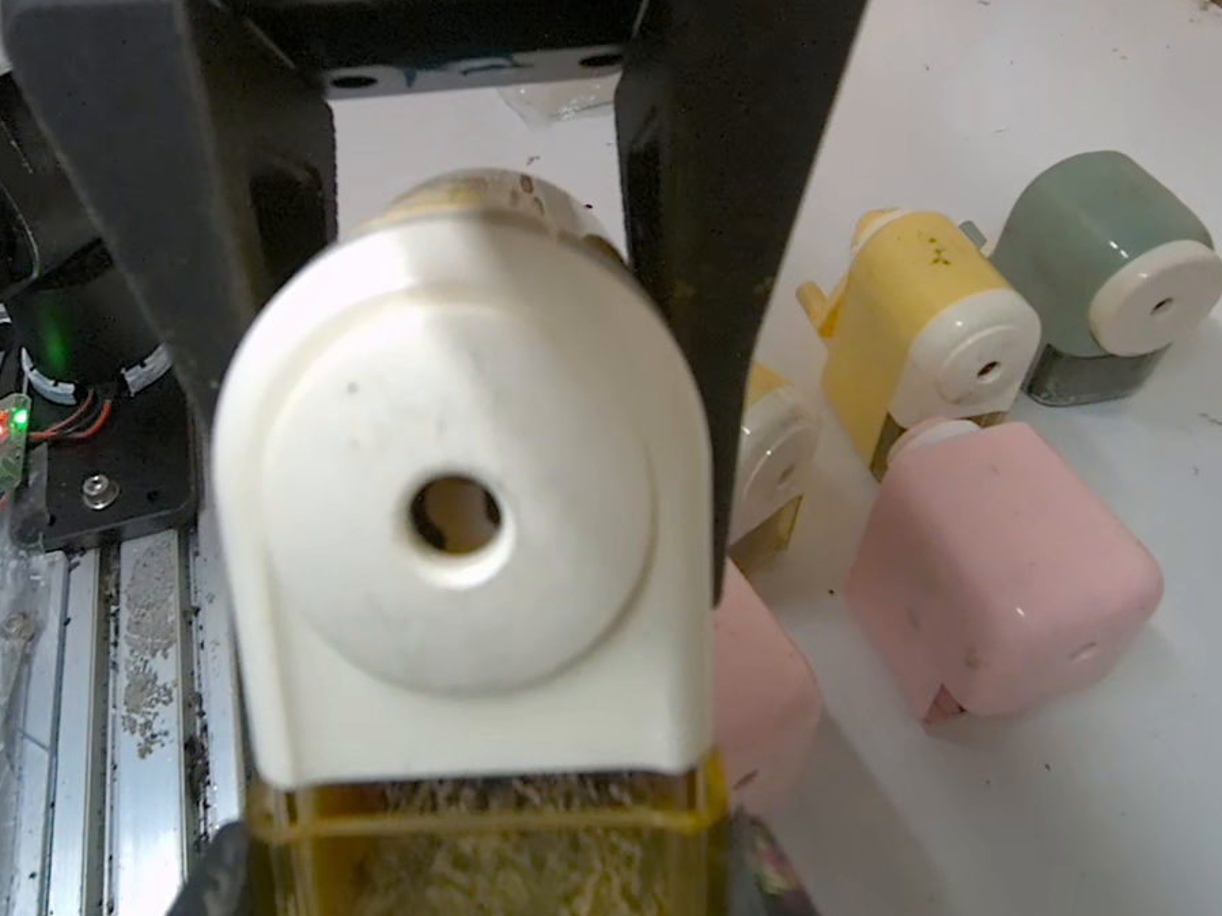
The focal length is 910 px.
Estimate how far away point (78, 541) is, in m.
0.36
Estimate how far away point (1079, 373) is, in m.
0.38
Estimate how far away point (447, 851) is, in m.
0.10
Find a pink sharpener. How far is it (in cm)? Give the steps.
Location: (1007, 589)
Opposite edges: (888, 667), (1081, 481)
Size in the image = √((1081 - 888)² + (667 - 481)²) = 268 px
True size ≈ 8.0 cm
Depth = focal length × true size / size in the image = 910 × 8.0 / 268 = 27.2 cm
